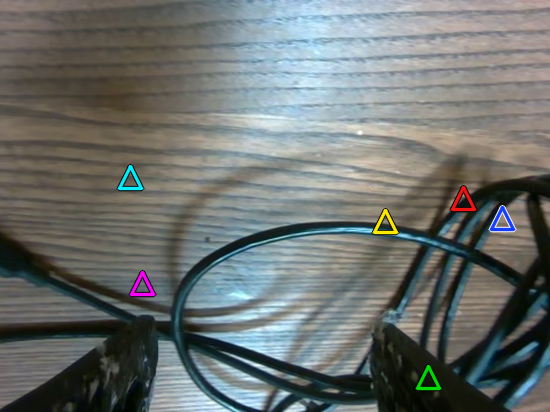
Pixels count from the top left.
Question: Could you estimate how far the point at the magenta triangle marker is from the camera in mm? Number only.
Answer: 164

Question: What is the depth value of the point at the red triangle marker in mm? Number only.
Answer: 173

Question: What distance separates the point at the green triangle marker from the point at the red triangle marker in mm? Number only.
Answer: 128

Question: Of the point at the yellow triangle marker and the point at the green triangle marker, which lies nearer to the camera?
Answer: point at the green triangle marker

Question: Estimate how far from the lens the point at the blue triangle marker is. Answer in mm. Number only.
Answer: 183

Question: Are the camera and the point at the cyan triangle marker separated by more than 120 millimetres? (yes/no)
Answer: Yes

